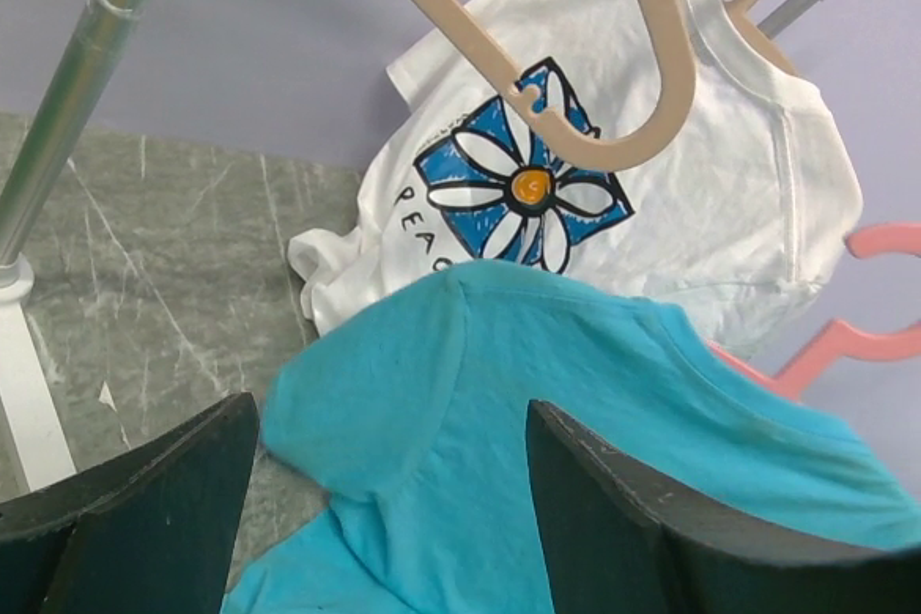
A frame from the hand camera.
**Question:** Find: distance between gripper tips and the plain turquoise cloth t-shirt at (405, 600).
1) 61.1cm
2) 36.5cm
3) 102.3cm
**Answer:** 2)

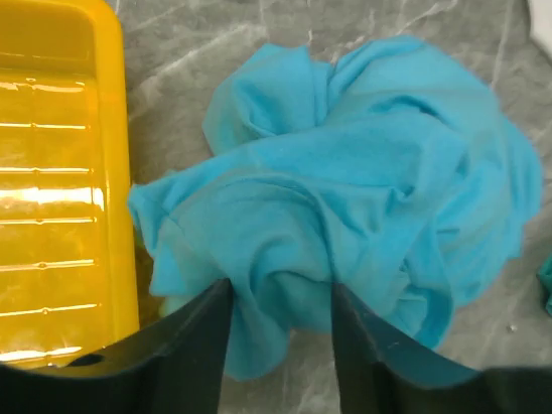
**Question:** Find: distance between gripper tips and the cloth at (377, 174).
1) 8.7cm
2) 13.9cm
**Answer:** 1)

